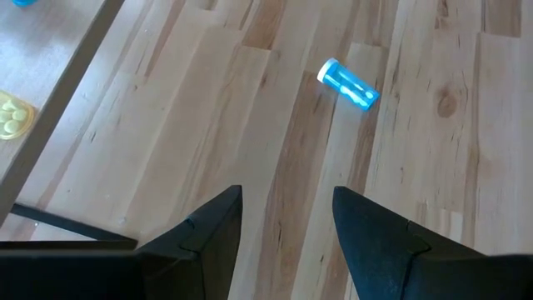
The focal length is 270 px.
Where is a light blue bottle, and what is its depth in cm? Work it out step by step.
Location: (336, 76)
Edge pixels: (323, 66), (372, 104)
Size in pixels = sqrt((372 - 323)^2 + (104 - 66)^2) = 62 px
True size: about 6.3 cm
Depth = focal length * true size / size in pixels = 270 * 6.3 / 62 = 27.4 cm
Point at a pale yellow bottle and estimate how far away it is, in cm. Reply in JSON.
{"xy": [17, 112], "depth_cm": 14.4}
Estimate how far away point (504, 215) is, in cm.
24.0
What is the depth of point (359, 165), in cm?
26.7
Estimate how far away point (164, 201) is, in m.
0.274
